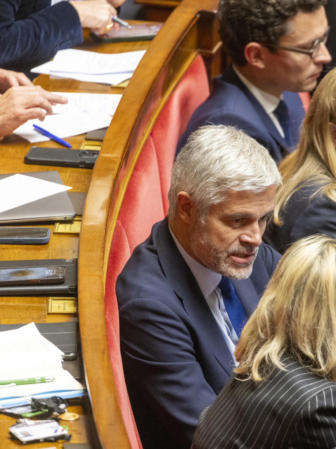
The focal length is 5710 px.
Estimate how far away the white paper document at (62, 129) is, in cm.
990.8
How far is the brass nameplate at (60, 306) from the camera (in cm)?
949.3
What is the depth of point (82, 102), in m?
10.002
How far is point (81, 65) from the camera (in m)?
10.157
